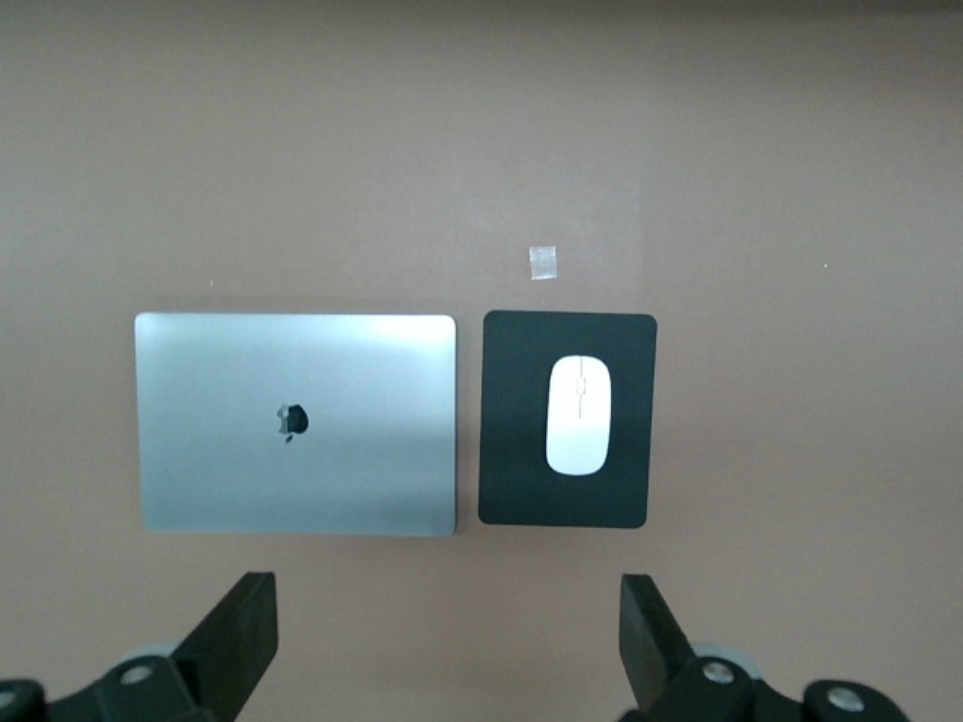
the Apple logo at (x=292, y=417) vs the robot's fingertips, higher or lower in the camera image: Higher
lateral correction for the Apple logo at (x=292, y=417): Left
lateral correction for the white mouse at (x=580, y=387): Right
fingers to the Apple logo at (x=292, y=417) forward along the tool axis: 38.6 cm
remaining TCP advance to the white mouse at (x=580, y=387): 39.2 cm
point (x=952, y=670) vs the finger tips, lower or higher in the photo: Lower
